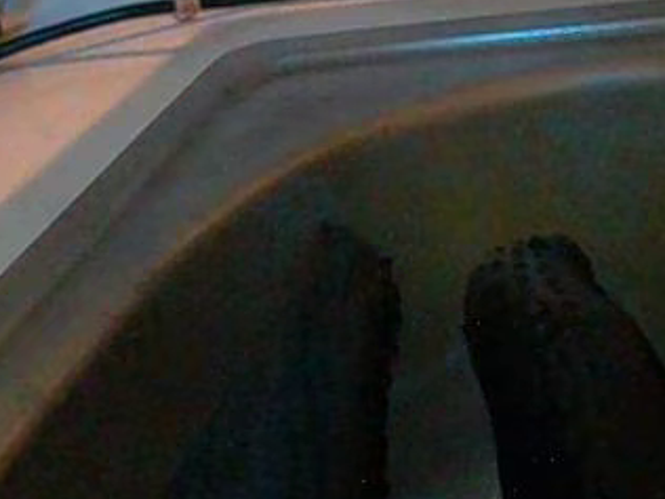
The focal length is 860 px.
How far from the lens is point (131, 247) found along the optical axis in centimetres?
20.7

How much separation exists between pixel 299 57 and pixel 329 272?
20.1 centimetres

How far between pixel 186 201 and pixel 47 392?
0.219ft

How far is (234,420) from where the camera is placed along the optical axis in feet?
0.23

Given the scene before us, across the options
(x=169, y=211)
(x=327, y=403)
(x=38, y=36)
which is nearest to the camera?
(x=327, y=403)

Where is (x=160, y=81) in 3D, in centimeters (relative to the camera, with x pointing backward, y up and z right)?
(-30.2, 6.1, -6.2)

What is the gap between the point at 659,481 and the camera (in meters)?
0.06

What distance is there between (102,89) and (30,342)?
15.2 cm

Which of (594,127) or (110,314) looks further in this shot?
(594,127)

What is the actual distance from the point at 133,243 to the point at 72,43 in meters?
0.19

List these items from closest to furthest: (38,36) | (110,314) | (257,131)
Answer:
1. (110,314)
2. (257,131)
3. (38,36)

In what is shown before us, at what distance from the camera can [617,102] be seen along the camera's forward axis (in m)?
0.23

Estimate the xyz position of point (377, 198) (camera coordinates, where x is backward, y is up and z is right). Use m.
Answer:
(-0.241, 0.015, 0.013)

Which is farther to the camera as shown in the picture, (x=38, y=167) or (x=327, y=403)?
(x=38, y=167)

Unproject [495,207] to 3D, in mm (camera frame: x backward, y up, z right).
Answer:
(-246, 13, 48)

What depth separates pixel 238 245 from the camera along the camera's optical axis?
0.22 m

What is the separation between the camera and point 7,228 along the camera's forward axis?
0.24 metres

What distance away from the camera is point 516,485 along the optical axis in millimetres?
77

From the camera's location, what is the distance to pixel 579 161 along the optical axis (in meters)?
0.24

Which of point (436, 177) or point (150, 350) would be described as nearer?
point (150, 350)

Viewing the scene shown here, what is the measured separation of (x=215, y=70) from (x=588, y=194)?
0.13 metres

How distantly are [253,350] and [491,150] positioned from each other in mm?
174

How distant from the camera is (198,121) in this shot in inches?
10.20
